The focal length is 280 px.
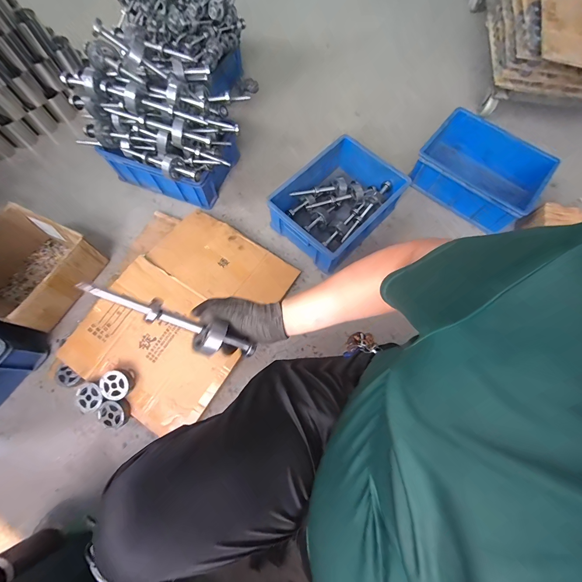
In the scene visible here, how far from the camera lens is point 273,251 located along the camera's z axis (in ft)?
3.26

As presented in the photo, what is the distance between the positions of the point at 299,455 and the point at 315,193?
83.2 centimetres

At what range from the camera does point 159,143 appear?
0.83 meters

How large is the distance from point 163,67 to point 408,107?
1.00 meters

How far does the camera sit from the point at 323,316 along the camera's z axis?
0.45m

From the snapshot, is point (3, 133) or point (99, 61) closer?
point (99, 61)

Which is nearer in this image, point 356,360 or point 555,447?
point 555,447

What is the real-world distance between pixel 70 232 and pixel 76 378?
0.44 metres

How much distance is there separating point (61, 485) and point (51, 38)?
5.036 feet

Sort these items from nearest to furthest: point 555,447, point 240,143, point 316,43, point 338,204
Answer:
point 555,447, point 338,204, point 240,143, point 316,43

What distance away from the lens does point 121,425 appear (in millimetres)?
757

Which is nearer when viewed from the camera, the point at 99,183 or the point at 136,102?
the point at 136,102

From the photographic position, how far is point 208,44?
1.02m

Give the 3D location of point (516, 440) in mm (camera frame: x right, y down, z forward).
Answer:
(124, 82, 153)

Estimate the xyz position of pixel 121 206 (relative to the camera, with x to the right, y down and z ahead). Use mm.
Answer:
(-669, -334, 1104)

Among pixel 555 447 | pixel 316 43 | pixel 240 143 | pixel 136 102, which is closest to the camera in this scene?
pixel 555 447

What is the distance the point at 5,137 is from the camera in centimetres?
110.0

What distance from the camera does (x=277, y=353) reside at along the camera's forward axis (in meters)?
0.87

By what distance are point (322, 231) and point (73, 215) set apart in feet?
4.19

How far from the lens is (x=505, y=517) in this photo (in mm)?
153

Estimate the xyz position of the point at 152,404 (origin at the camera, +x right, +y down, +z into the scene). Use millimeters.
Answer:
(-382, 313, 771)

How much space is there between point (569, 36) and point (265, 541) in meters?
1.60

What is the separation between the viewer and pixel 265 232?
101.5 centimetres
